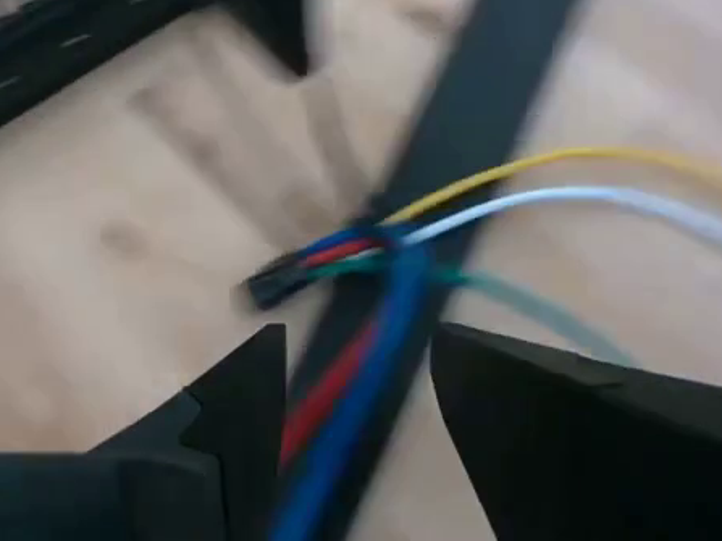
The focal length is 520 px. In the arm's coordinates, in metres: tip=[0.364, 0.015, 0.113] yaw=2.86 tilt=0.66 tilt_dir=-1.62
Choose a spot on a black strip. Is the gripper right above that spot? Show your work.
Black strip: at (474, 113)
Spot straight below the gripper: (382, 372)
Offset right in the image ≈ 0.046 m
Offset up in the image ≈ 0.118 m
Image right, in the arm's axes = (cos(yaw), sin(yaw)) = (cos(2.86), sin(2.86)) = (-0.961, 0.278)
Image up, in the arm's axes = (-sin(yaw), cos(yaw)) = (-0.278, -0.961)
Move = offset right * image right + offset up * image up = 0.046 * (-0.961, 0.278) + 0.118 * (-0.278, -0.961) = (-0.077, -0.101) m
Target = tip + move = (0.364, 0.015) + (-0.077, -0.101) = (0.287, -0.086) m
Distance to move = sqrt((-0.077)^2 + (-0.101)^2) = 0.127 m
Lined up (within 0.02 m)? 0.127 >= 0.02, so no
